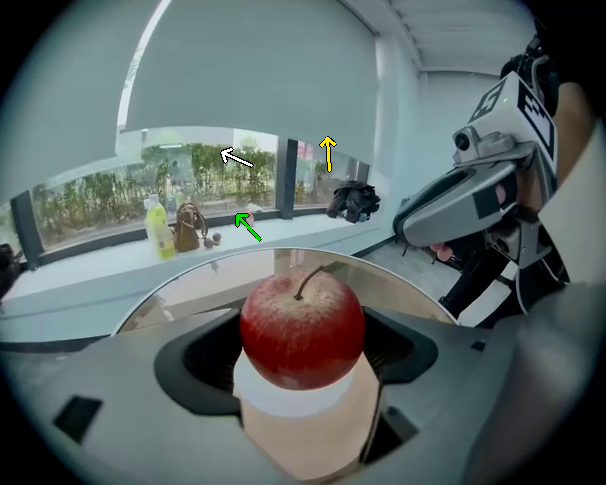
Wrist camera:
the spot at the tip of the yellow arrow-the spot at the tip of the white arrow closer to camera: spot at the tip of the white arrow
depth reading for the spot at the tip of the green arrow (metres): 0.89
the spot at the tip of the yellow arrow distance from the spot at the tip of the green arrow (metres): 0.89
